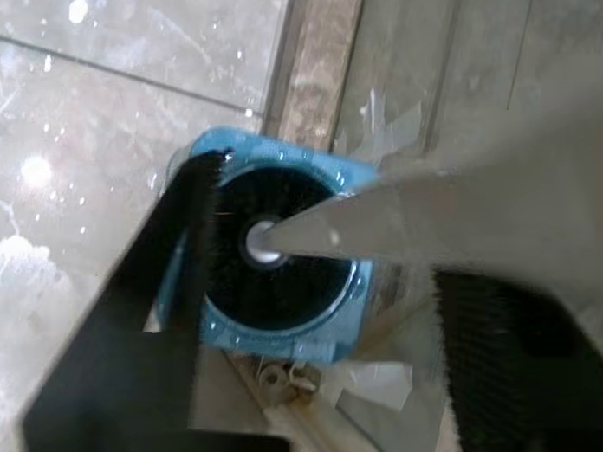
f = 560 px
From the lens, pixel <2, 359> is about 39.2 cm away.
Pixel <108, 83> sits 40.2 cm from the camera.
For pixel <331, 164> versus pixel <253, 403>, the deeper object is pixel <253, 403>.
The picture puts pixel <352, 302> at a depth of 28.1 cm.
